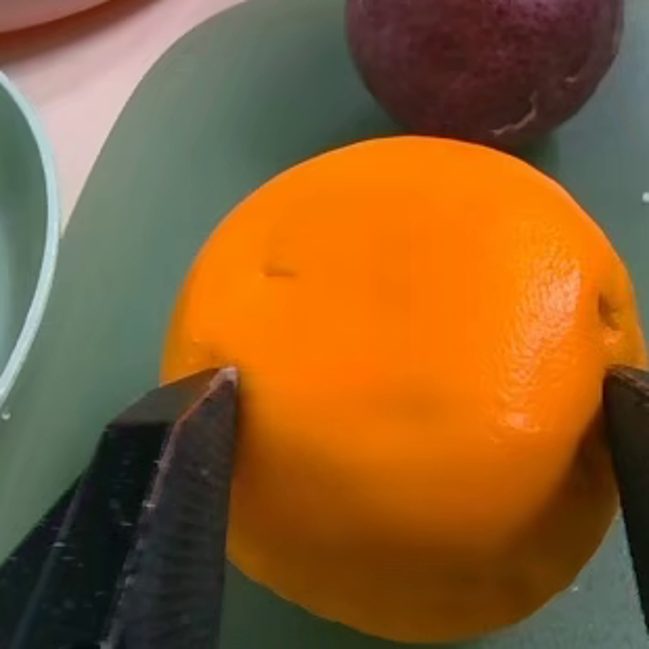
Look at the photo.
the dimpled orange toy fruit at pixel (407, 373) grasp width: 5.9 cm
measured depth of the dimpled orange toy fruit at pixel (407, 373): 9.6 cm
